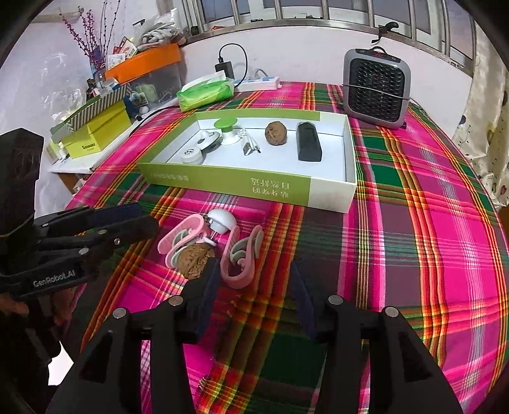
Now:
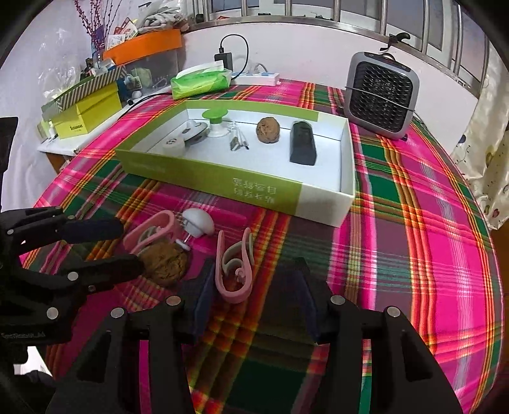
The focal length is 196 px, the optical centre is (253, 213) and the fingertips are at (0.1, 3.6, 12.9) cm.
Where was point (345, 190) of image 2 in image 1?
[349, 180]
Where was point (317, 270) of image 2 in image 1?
[330, 251]
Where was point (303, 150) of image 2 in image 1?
[309, 148]
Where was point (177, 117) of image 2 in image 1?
[189, 128]
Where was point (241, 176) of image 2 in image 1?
[257, 177]
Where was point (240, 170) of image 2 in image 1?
[255, 171]
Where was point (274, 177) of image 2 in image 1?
[286, 174]
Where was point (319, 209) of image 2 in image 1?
[328, 199]
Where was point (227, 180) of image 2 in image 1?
[245, 181]
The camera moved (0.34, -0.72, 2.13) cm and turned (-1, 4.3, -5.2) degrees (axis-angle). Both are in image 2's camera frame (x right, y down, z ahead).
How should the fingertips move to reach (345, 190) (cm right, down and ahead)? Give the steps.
In image 1: (349, 180)
Lens distortion: too large to triangulate
Depth by eye ≈ 14.9 cm
Right of the camera ≈ 7.6 cm
Down from the camera ≈ -1.9 cm
From the fingertips = (right, down, depth) - fingertips = (7.6, -1.9, 14.9) - (0.1, 3.6, 12.9) = (7.5, -5.5, 2.0) cm
Between the fingers? no
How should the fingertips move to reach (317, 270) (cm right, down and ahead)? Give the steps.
In image 1: (330, 251)
Lens distortion: small
Without the rotation = (330, 251) rotated by (1, -4.3, 5.2) degrees = (310, 253)
Parallax in y = 253 - 270 = -17 px
Pixels from centre = 253 - 213 = 40 px
Depth = (focal length · move down - pixels from centre · move ahead) / parallax = (196 · (-0.72) - 40 · 2.13) / (-17) = (-141.12 - 85.2) / (-17) = -226.32 / (-17) = 13.3 cm
Right of the camera ≈ 4.6 cm
Down from the camera ≈ 4.1 cm
From the fingertips = (right, down, depth) - fingertips = (4.6, 4.1, 13.3) - (0.1, 3.6, 12.9) = (4.5, 0.5, 0.4) cm
Between the fingers? maybe
